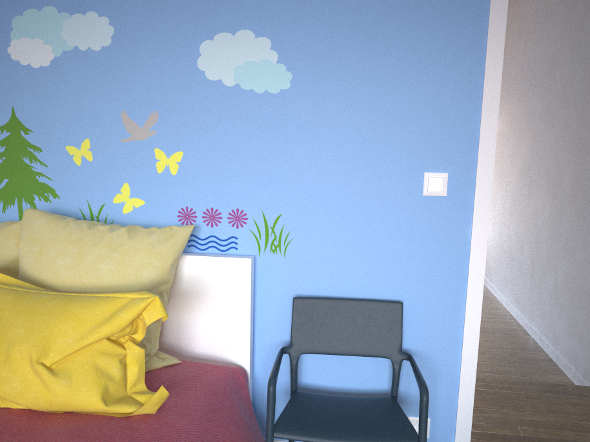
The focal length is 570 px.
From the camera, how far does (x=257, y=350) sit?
2157mm

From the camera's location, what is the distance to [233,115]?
208cm

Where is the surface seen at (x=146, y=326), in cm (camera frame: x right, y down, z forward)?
(-42, 29, 158)

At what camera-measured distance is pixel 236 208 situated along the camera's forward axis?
83.1 inches

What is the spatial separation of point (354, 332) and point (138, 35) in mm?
1320

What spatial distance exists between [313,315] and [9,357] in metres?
1.00

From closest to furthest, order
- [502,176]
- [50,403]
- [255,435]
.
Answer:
1. [50,403]
2. [255,435]
3. [502,176]

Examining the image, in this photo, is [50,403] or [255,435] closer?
[50,403]

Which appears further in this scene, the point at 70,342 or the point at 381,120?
the point at 381,120

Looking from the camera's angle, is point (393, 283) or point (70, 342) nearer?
point (70, 342)

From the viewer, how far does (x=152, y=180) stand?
2141 mm

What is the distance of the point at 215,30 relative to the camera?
205cm

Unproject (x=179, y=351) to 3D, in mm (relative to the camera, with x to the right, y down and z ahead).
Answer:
(-433, 492, 2110)

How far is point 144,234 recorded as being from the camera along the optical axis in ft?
6.36

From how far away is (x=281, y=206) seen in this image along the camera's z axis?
6.85 feet

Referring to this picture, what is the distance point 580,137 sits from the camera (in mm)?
4061

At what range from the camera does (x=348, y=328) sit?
6.67 feet

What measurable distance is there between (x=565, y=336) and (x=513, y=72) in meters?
3.19

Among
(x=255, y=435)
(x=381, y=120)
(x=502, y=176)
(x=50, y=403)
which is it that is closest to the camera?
(x=50, y=403)

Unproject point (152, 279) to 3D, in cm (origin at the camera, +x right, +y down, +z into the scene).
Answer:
(-47, 19, 187)

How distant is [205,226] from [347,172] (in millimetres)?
561

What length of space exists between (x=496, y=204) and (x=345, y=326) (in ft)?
16.5

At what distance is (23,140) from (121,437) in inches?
51.5
